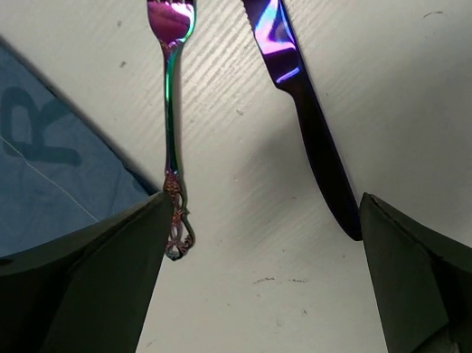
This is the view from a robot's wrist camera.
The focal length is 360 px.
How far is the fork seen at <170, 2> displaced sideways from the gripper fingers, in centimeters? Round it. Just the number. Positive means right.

-5

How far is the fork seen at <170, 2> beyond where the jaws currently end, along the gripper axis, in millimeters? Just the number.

103

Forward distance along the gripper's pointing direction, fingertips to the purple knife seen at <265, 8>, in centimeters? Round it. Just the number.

10

